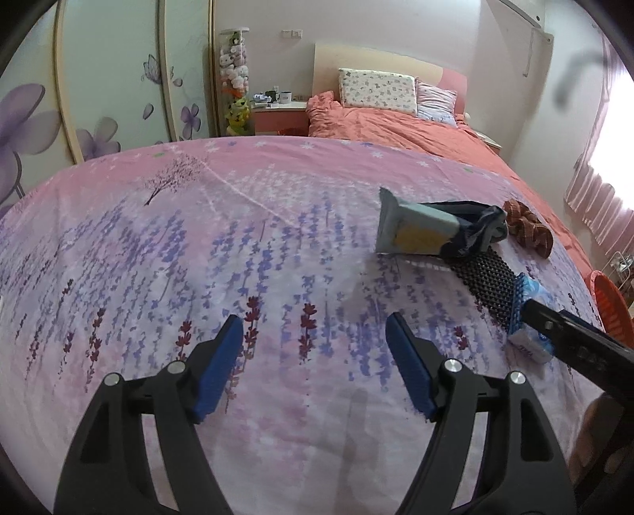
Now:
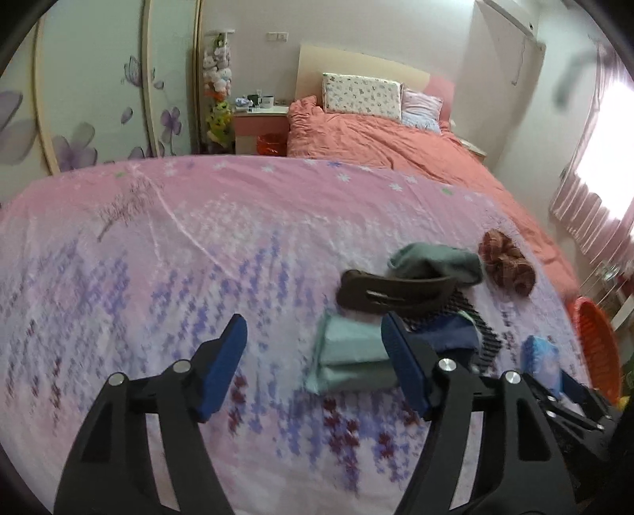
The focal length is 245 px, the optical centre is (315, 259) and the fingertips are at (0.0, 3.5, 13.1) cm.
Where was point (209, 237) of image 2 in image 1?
[264, 196]
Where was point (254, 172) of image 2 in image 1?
[296, 148]
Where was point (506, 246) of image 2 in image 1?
[524, 213]
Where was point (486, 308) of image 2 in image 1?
[512, 261]
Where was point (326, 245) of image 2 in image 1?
[372, 203]
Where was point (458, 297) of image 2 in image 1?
[488, 250]
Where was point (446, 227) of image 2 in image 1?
[471, 197]
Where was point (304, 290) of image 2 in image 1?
[359, 235]
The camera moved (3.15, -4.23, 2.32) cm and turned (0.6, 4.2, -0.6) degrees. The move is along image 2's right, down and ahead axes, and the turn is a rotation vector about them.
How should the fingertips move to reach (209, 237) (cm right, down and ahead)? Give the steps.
Match in image 1: (264, 196)
Lens distortion: small
With the camera's turn undone = (264, 196) rotated by (-0.6, -4.2, 0.6) degrees = (246, 197)
Disparity in y = 197 − 237 = -40 px
Pixels from centre = 197 − 259 = -62 px
Depth = (focal length × move down − pixels from centre × move ahead) ÷ disparity = (245 × (-4.23) − (-62) × 2.32) ÷ (-40) = (-1036.35 − (-143.84)) ÷ (-40) = -892.51 ÷ (-40) = 22.3 cm
Right of the camera ≈ -10.4 cm
Down from the camera ≈ -2.2 cm
From the fingertips = (right, down, depth) − fingertips = (-10.4, -2.2, 22.3) − (0.0, 3.5, 13.1) = (-10.4, -5.7, 9.2) cm
Between the fingers? no
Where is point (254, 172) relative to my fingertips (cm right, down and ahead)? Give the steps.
Match in image 1: (296, 148)
Lens distortion: too large to triangulate
Depth ≈ 31.1 cm
Right of the camera ≈ -8.2 cm
Down from the camera ≈ -11.8 cm
From the fingertips = (right, down, depth) − fingertips = (-8.2, -11.8, 31.1) − (0.0, 3.5, 13.1) = (-8.2, -15.3, 18.0) cm
Between the fingers? no
